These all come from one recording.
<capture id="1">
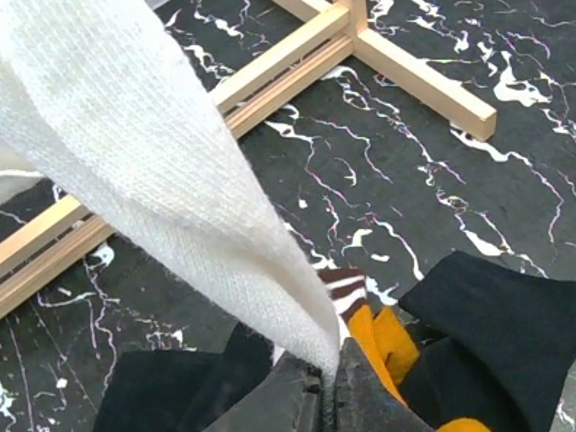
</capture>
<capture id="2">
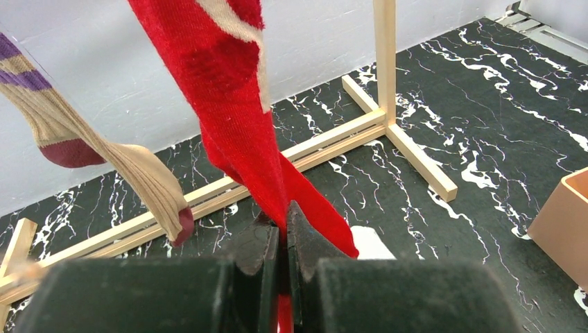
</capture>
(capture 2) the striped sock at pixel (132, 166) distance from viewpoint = 250 mm
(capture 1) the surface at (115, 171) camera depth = 104 mm
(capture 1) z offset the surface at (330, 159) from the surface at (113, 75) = 344 mm
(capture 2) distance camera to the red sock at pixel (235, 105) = 99 mm
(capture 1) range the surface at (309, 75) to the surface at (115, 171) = 390 mm
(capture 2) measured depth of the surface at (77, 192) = 539 mm
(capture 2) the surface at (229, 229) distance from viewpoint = 400 mm
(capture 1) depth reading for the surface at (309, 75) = 479 mm
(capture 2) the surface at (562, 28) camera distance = 498 mm
